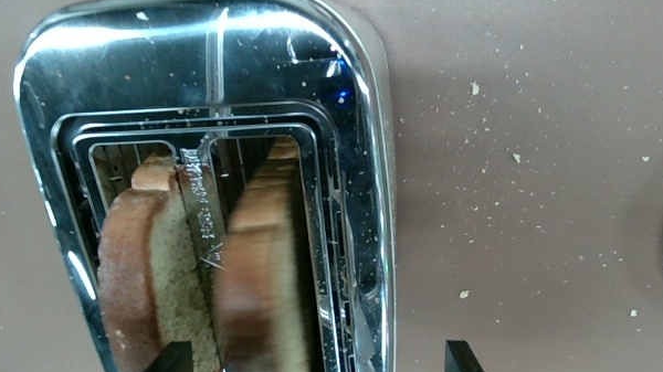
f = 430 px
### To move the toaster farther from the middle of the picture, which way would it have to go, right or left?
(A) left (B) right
A

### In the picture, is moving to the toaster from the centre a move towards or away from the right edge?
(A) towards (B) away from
B

